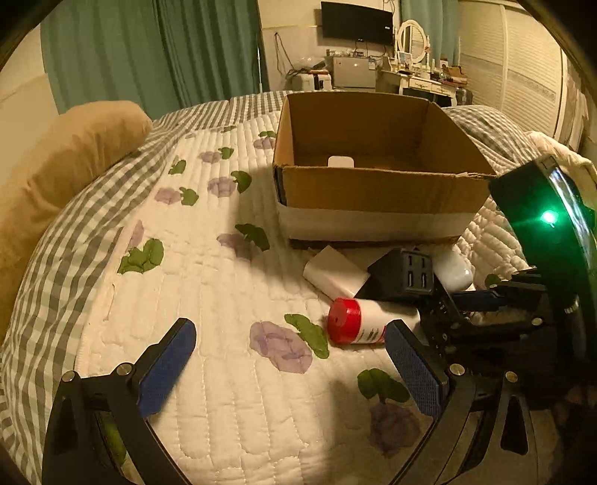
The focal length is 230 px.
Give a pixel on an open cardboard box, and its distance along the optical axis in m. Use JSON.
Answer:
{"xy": [373, 186], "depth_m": 0.168}

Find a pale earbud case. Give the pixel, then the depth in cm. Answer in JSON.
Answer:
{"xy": [453, 274], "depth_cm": 18.3}

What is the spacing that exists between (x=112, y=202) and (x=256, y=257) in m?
0.17

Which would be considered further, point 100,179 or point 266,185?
point 266,185

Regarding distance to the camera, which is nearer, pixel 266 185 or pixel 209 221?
pixel 209 221

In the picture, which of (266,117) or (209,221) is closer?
(209,221)

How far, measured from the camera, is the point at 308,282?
0.710 feet

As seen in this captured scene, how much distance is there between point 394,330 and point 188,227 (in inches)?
7.74

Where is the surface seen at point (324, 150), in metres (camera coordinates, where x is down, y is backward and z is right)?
(-0.167, -0.335, 0.055)

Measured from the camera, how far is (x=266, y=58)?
1585 mm

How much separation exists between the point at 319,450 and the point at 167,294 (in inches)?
5.31

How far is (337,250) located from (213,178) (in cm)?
20.5

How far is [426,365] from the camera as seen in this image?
0.07 meters

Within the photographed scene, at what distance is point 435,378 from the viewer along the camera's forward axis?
6.0 cm

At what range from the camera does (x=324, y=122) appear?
29.4 cm

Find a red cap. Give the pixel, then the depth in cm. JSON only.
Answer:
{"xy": [355, 325], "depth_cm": 15.9}

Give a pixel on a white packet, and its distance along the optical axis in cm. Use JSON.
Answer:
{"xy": [336, 276], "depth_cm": 20.4}

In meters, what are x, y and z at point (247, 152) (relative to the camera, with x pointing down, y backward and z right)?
(-0.177, -0.362, -0.072)

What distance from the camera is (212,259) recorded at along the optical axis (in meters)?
0.19

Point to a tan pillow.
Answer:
(67, 156)

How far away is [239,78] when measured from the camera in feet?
5.70

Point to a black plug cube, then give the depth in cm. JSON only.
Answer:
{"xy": [403, 276], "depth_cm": 16.0}

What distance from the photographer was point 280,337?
0.16 metres
